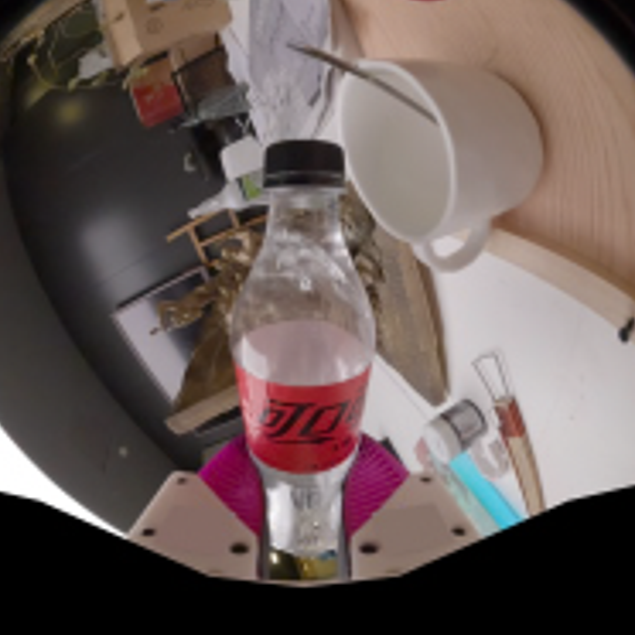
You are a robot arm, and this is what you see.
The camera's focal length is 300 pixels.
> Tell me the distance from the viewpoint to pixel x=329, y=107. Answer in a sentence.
Seen from the camera, pixel x=329, y=107 lies at a depth of 29.8 cm.
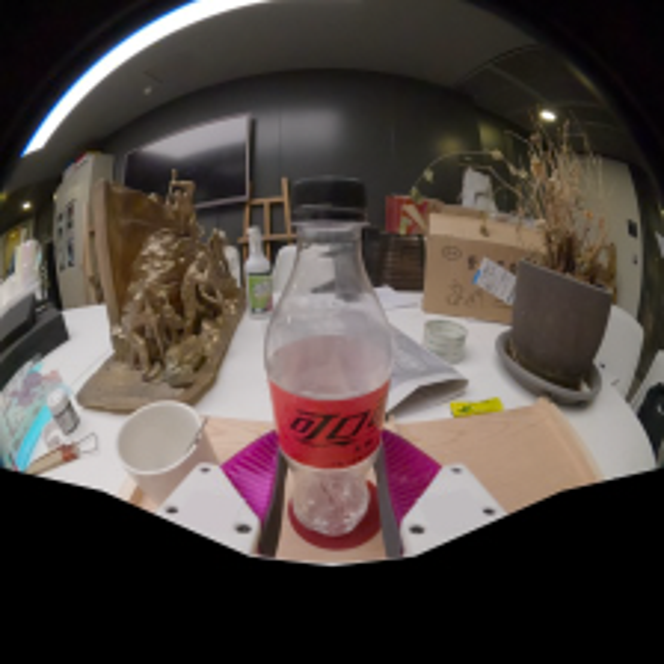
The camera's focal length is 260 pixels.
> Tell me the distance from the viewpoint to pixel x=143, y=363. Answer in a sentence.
Seen from the camera, pixel x=143, y=363 lies at a depth of 31.3 cm.
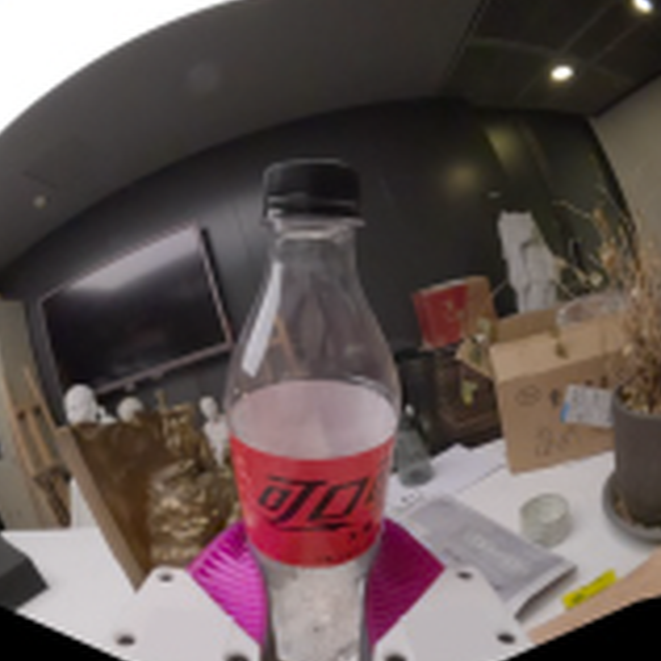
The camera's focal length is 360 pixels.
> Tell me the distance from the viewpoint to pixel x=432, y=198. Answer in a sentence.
Seen from the camera, pixel x=432, y=198 lies at a depth of 239.6 cm.
